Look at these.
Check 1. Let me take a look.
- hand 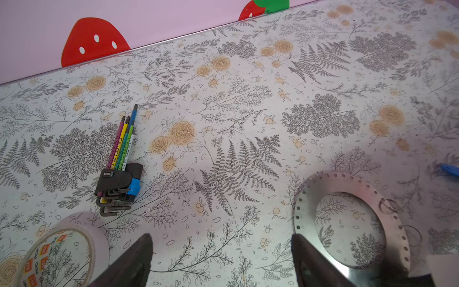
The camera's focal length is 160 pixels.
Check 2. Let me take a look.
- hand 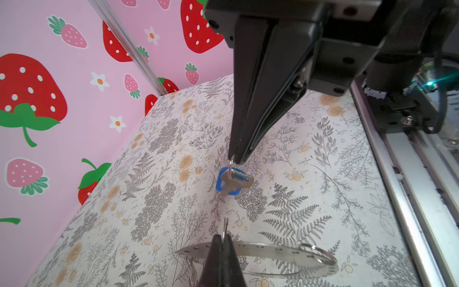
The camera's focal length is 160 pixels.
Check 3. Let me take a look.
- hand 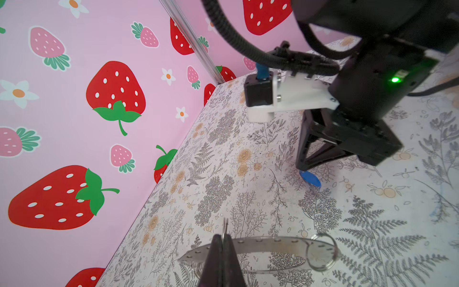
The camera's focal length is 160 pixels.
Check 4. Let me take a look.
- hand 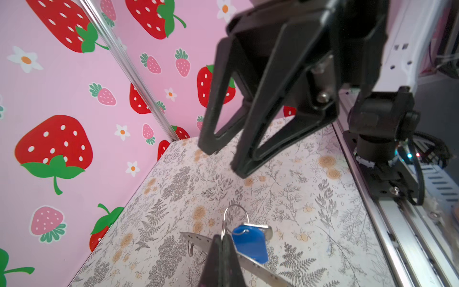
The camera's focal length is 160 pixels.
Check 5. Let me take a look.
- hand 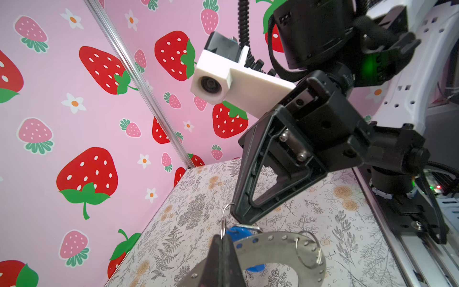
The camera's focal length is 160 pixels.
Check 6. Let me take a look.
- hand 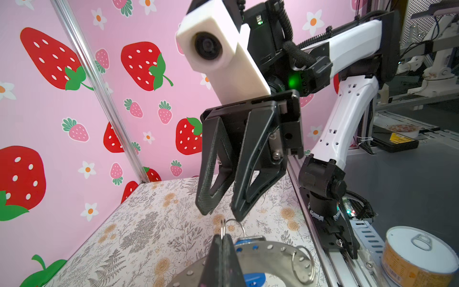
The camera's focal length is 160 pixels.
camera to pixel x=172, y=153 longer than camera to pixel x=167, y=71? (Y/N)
Y.

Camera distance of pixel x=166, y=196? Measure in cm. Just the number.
66.7

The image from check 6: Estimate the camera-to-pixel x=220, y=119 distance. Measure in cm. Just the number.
15.4

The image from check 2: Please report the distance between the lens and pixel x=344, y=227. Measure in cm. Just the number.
20.9

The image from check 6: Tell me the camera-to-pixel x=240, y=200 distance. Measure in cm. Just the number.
10.7

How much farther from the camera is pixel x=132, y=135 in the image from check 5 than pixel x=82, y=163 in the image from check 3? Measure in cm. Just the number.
22.5

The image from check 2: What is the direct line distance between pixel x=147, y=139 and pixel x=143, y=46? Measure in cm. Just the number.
39.5

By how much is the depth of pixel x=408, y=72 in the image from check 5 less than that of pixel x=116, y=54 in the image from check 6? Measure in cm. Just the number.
37.5

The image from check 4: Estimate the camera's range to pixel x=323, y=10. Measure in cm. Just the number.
7.1

